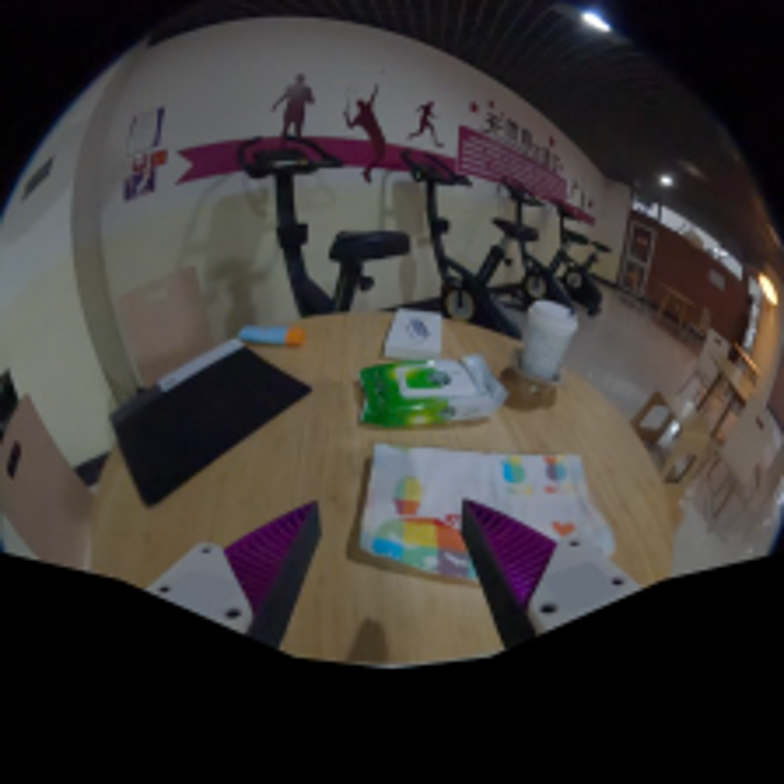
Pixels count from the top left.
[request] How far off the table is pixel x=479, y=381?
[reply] Approximately 41 mm.
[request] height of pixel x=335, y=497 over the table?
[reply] Approximately 0 mm.
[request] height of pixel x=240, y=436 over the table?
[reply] Approximately 0 mm.
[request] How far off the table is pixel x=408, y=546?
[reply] Approximately 19 mm.
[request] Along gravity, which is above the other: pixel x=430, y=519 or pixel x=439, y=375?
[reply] Pixel x=439, y=375.
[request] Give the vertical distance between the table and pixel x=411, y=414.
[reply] Approximately 19 mm.
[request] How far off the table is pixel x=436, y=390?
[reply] Approximately 39 mm.
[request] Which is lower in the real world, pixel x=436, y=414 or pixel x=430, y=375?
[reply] Pixel x=436, y=414.
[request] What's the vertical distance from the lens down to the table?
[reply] Approximately 297 mm.
